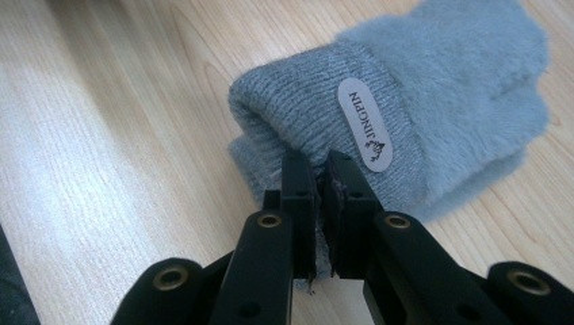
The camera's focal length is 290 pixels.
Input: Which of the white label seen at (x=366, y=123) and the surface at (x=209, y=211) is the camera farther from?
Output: the surface at (x=209, y=211)
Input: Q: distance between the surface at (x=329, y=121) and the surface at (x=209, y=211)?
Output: 0.09 m
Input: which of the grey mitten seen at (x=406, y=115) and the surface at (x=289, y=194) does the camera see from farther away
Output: the grey mitten seen at (x=406, y=115)
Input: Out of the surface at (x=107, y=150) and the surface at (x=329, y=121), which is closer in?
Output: the surface at (x=329, y=121)
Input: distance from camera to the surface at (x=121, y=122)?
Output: 0.16 m
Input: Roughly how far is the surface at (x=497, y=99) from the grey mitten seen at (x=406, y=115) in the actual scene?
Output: 0.07 m
